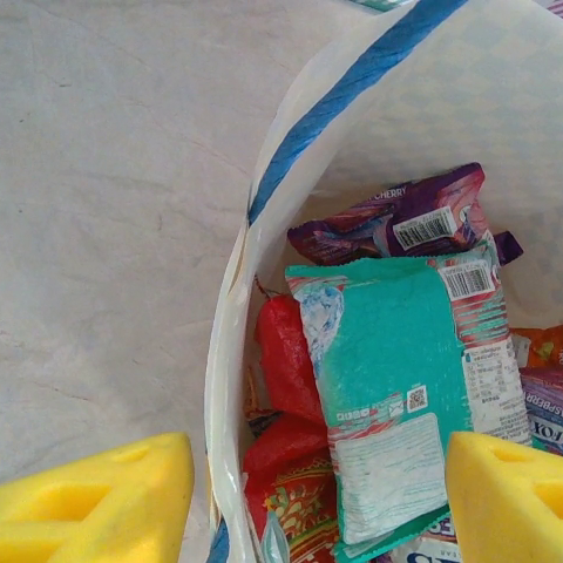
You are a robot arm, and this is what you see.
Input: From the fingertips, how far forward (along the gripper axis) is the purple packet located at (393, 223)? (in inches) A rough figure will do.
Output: 8 inches
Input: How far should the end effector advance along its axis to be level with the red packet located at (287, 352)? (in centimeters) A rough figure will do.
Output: 12 centimeters
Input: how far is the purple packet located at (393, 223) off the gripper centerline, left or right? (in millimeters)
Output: 47 millimeters to the right
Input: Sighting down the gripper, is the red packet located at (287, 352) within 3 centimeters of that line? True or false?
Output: False
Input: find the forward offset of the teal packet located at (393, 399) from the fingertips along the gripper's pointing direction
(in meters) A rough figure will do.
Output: 0.11 meters
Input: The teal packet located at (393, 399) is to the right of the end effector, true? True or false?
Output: True
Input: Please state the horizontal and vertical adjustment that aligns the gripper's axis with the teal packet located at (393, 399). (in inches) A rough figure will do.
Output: 1 inch to the right, then 3 inches down
